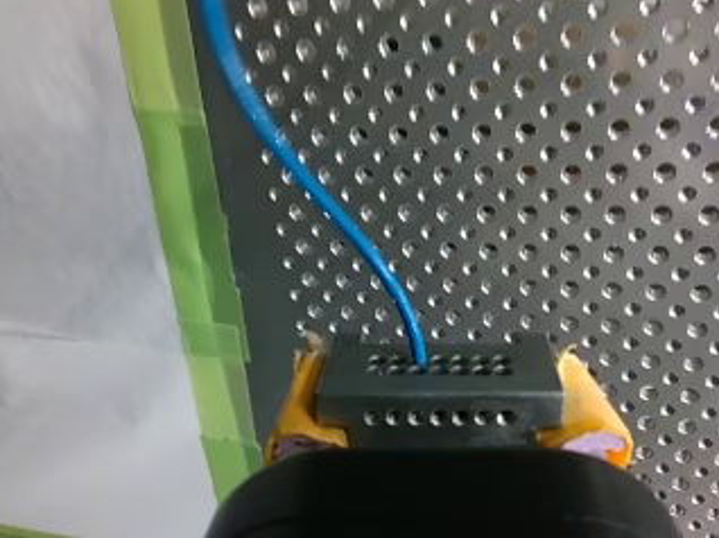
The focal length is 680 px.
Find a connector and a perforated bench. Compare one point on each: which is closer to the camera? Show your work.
Connector: pixel (439, 405), depth: about 11.2 cm
Perforated bench: pixel (679, 222), depth: about 31.1 cm
Depths: 11.2 < 31.1
Answer: connector
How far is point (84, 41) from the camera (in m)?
0.342
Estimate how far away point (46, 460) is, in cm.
52.1
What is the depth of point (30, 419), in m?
0.508
